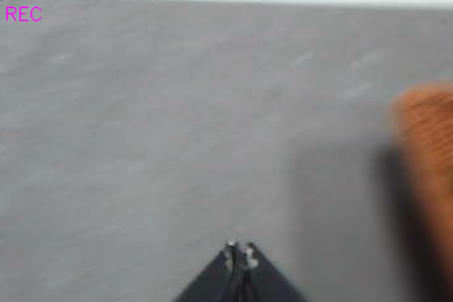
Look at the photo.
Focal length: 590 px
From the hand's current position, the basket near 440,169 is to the right.
